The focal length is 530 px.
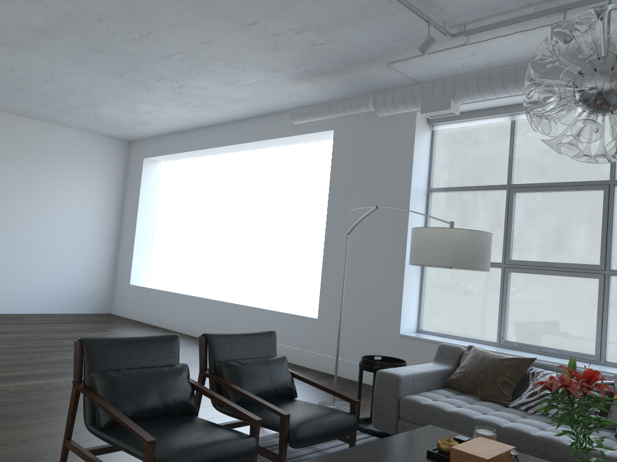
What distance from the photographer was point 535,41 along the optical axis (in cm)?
442

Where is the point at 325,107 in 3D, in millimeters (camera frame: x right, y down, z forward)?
(182, -1312, 5663)

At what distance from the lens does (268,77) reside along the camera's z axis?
19.2ft

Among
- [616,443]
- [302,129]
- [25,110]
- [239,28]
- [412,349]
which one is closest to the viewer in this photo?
[616,443]

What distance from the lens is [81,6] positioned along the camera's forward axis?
4.53m

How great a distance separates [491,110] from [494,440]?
3.74m

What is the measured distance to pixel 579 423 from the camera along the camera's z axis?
5.90 ft

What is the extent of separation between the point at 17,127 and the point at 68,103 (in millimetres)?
1650

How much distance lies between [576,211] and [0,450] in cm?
1837

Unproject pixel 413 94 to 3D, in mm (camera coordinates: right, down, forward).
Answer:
(955, -1240, 4856)

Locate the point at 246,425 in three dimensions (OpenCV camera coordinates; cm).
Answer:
(-42, 132, 362)

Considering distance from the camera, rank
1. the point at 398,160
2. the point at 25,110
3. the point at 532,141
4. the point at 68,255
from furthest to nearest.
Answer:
the point at 532,141 → the point at 68,255 → the point at 25,110 → the point at 398,160

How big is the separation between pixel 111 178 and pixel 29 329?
3.42 metres

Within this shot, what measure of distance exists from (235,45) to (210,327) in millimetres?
4196

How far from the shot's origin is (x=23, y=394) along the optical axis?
13.8ft

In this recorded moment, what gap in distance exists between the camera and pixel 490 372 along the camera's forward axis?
146 inches

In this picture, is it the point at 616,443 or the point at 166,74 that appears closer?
the point at 616,443

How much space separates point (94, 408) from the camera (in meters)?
2.92

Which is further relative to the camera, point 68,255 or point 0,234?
point 68,255

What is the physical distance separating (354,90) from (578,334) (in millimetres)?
14703

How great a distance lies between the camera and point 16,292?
8.72 meters

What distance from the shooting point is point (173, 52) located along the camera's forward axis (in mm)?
5365
